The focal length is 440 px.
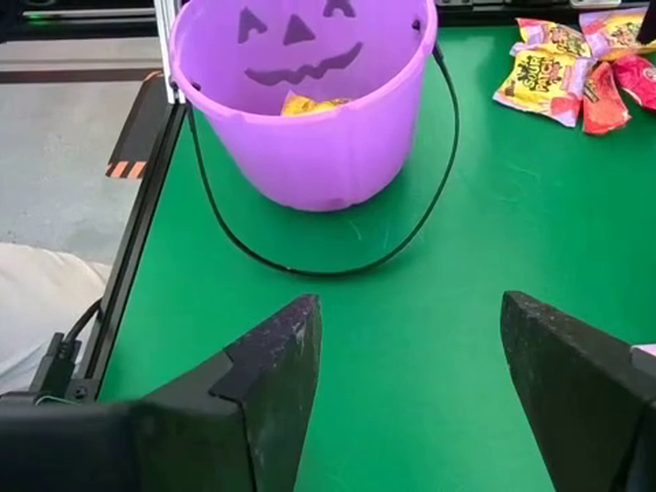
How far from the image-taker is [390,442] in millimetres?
285

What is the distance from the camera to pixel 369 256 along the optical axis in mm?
350

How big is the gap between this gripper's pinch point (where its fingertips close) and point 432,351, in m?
0.215

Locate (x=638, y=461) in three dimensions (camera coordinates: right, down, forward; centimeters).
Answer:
(4.2, 2.9, 5.7)

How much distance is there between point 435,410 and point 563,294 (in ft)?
0.422

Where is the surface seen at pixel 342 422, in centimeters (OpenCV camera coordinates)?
(1.0, 11.8, 29.6)

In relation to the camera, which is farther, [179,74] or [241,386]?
[179,74]

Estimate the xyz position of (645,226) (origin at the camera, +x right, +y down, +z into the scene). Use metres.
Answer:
(0.252, -0.016, 0.330)

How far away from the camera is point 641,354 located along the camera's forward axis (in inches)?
2.67

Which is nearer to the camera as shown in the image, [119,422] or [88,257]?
[119,422]

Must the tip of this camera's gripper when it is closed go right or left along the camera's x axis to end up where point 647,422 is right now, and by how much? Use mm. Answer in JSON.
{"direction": "right", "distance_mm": 22}

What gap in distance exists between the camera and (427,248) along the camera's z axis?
1.141 feet

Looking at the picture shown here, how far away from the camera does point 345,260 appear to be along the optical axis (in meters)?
0.352

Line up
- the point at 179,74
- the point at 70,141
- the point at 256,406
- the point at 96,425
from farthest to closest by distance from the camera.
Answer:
the point at 70,141 → the point at 179,74 → the point at 256,406 → the point at 96,425

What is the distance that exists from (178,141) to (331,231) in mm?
184

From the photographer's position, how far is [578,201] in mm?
348

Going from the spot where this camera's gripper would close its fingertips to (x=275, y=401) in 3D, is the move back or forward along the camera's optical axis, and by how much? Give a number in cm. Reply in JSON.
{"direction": "back", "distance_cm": 3.5}

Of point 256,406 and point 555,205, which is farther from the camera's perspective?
point 555,205

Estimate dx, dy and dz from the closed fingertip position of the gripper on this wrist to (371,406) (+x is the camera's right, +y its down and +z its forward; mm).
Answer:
(10, 90, 190)

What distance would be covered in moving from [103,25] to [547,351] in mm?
586

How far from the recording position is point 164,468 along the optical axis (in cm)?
4.3

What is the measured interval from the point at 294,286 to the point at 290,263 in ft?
0.068

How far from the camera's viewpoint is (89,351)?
34.3 centimetres

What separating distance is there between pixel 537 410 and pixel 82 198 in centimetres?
164.2

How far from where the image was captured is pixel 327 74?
410mm

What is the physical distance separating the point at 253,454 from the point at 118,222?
4.942 ft

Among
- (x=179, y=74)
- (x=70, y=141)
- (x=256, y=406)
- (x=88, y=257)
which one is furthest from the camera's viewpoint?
(x=70, y=141)
